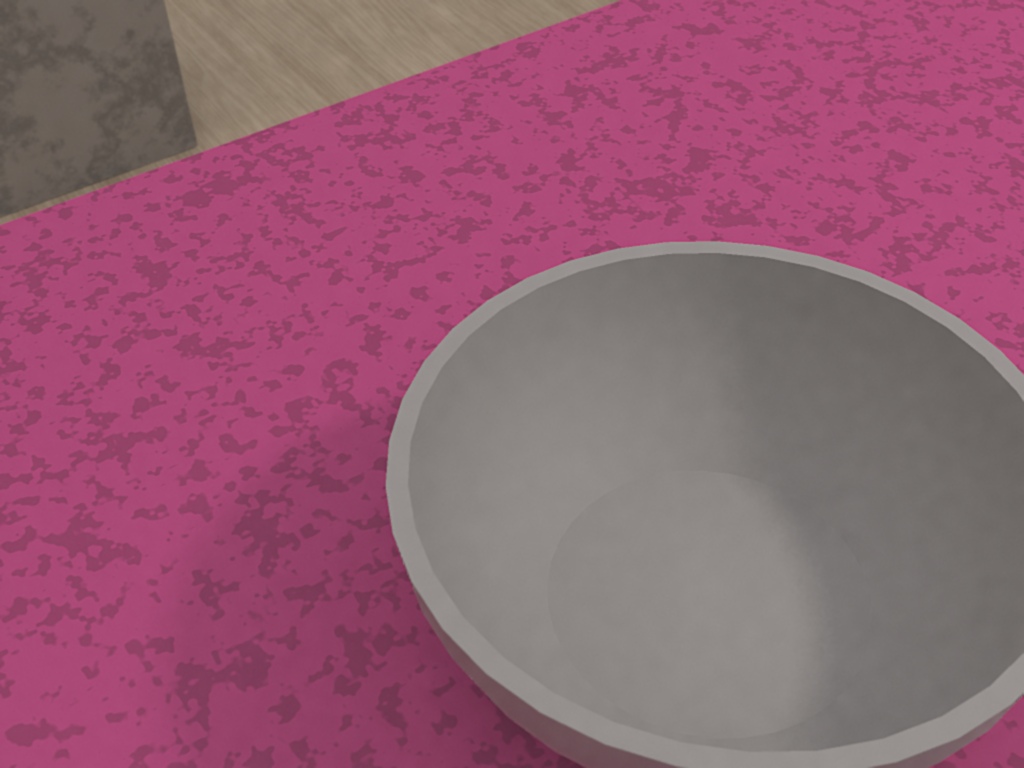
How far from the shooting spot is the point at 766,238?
0.857 feet

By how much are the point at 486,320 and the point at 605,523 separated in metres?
0.040

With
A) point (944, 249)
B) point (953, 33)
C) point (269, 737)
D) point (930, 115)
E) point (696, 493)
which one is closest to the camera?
point (269, 737)

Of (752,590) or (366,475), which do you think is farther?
(366,475)

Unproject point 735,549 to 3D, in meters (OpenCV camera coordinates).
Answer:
(0.036, 0.027, 0.199)

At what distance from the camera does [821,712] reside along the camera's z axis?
178 mm

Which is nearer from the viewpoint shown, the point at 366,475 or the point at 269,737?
the point at 269,737

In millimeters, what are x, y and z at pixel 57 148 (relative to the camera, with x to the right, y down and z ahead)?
(-595, -308, 1622)

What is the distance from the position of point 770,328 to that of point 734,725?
6.6 cm

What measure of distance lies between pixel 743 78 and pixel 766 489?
5.36 inches

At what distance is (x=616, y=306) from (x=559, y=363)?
13mm

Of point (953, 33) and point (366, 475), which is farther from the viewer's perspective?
point (953, 33)

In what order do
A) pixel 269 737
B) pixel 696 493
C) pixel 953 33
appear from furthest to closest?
pixel 953 33 > pixel 696 493 > pixel 269 737

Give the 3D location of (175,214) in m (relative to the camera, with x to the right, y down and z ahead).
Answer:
(-0.073, -0.037, 0.270)

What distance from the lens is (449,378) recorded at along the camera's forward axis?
7.35 inches

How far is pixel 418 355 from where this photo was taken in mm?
238

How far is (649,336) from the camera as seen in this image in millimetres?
209

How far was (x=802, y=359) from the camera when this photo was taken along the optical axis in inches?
8.14

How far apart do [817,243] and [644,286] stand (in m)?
0.071

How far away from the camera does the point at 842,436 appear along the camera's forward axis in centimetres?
20.5

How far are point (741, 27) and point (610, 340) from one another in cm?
15.0

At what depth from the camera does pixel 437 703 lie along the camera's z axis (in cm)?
18.5

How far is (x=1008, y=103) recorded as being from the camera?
296 mm
